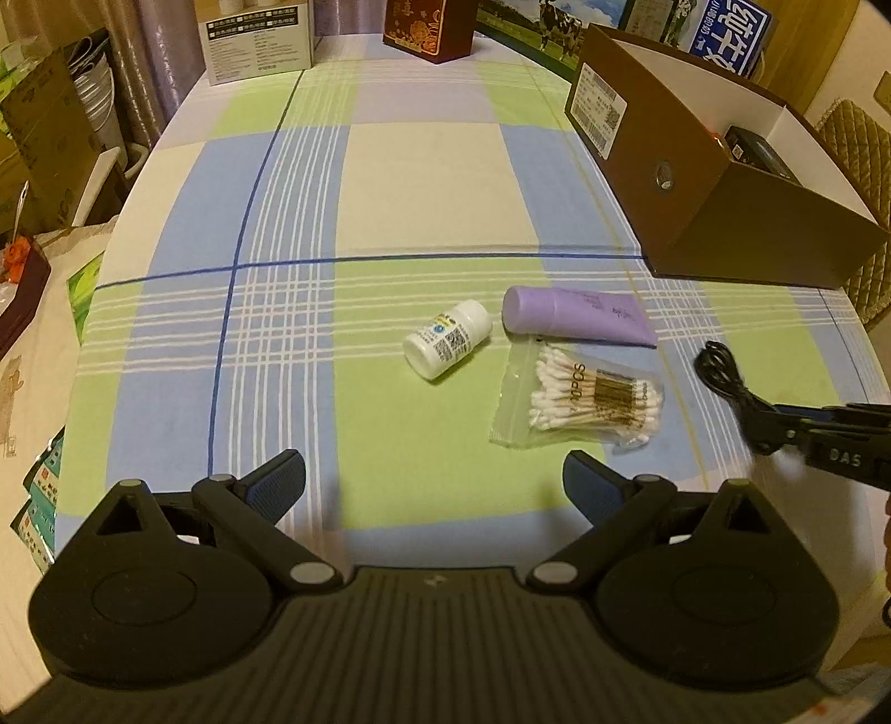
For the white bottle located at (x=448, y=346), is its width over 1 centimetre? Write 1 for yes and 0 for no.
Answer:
1
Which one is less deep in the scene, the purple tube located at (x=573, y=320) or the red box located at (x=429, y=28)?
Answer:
That's the purple tube.
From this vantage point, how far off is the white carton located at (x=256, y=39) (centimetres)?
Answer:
The camera is 34.8 centimetres from the white carton located at (x=256, y=39).
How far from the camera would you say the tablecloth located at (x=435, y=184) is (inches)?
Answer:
About 12.4 inches.
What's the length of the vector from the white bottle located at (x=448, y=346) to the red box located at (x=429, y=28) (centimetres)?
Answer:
Looks like 43.2 centimetres.
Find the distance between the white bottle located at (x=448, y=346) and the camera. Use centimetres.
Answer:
The camera is 22.0 centimetres from the white bottle located at (x=448, y=346).
